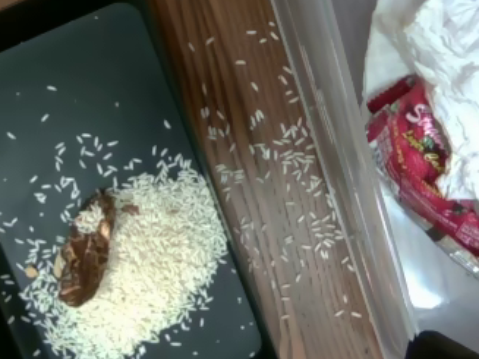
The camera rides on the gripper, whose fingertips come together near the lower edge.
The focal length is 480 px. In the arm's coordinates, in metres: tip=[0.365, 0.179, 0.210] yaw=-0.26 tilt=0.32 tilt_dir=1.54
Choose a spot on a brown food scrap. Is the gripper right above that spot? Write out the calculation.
Brown food scrap: at (87, 245)
Where the gripper would land: (206, 188)
Gap right in the picture ~ -0.074 m
Gap up in the picture ~ -0.034 m
Picture right, in the arm's axes = (cos(yaw), sin(yaw)) = (cos(-0.26), sin(-0.26)) = (0.966, -0.257)
Picture up, in the arm's axes = (-sin(yaw), cos(yaw)) = (0.257, 0.966)
Move = gap right * picture right + gap up * picture up = -0.074 * (0.966, -0.257) + (-0.034) * (0.257, 0.966) = (-0.080, -0.014) m
Target = tip + move = (0.365, 0.179) + (-0.080, -0.014) = (0.285, 0.165) m
Length of the move = sqrt((-0.080)**2 + (-0.014)**2) = 0.081 m
Lined up (within 0.02 m)? 0.081 >= 0.02, so no
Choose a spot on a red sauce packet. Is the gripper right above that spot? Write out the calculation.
Red sauce packet: at (403, 129)
Where the gripper would land: (206, 188)
Gap right in the picture ~ 0.108 m
Gap up in the picture ~ 0.040 m
Picture right, in the arm's axes = (cos(yaw), sin(yaw)) = (cos(-0.26), sin(-0.26)) = (0.966, -0.257)
Picture up, in the arm's axes = (-sin(yaw), cos(yaw)) = (0.257, 0.966)
Move = gap right * picture right + gap up * picture up = 0.108 * (0.966, -0.257) + 0.040 * (0.257, 0.966) = (0.115, 0.011) m
Target = tip + move = (0.365, 0.179) + (0.115, 0.011) = (0.480, 0.190) m
Length of the move = sqrt(0.115**2 + 0.011**2) = 0.116 m
Lined up (within 0.02 m)? 0.116 >= 0.02, so no
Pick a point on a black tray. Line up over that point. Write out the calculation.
Black tray: at (71, 41)
Where the gripper would land: (206, 188)
Gap right in the picture ~ -0.086 m
Gap up in the picture ~ 0.091 m
Picture right, in the arm's axes = (cos(yaw), sin(yaw)) = (cos(-0.26), sin(-0.26)) = (0.966, -0.257)
Picture up, in the arm's axes = (-sin(yaw), cos(yaw)) = (0.257, 0.966)
Move = gap right * picture right + gap up * picture up = -0.086 * (0.966, -0.257) + 0.091 * (0.257, 0.966) = (-0.060, 0.110) m
Target = tip + move = (0.365, 0.179) + (-0.060, 0.110) = (0.305, 0.289) m
Length of the move = sqrt((-0.060)**2 + 0.110**2) = 0.125 m
Lined up already (within 0.02 m)? 0.125 >= 0.02, so no
